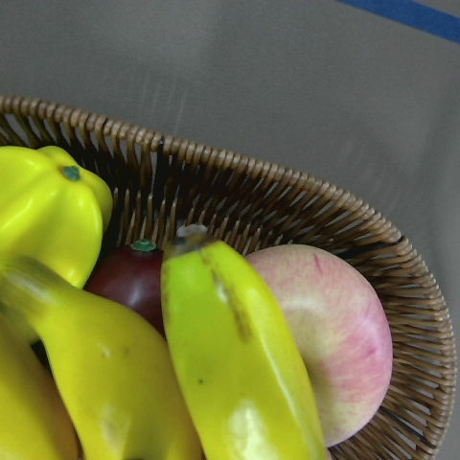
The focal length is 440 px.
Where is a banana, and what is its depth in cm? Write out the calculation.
Location: (240, 363)
Endpoints: (178, 380), (293, 341)
Span in the image = sqrt((293 - 178)^2 + (380 - 341)^2) = 121 px
Actual span: about 3.7 cm
Distance from the camera = focal length * actual span / span in the image = 440 * 3.7 / 121 = 13.5 cm
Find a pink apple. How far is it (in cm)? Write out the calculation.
Location: (327, 334)
Endpoints: (299, 245), (371, 416)
Span in the image = sqrt((371 - 299)^2 + (416 - 245)^2) = 186 px
Actual span: about 7.1 cm
Distance from the camera = focal length * actual span / span in the image = 440 * 7.1 / 186 = 16.8 cm
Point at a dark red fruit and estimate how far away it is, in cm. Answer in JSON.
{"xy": [130, 278], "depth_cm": 17.9}
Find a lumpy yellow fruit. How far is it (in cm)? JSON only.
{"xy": [19, 205], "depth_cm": 15.4}
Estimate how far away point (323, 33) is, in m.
0.203
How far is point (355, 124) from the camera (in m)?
0.214
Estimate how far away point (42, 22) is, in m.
0.201
